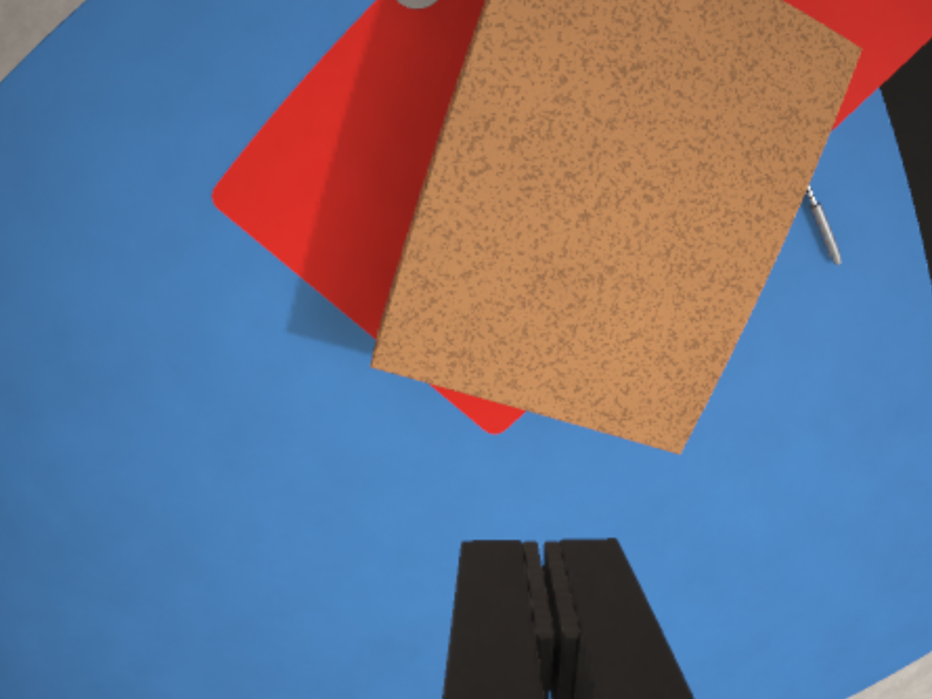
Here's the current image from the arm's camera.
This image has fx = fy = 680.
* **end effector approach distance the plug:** 24.9 cm.
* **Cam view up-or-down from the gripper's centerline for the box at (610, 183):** Up.
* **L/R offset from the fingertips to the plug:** 17.9 cm right.
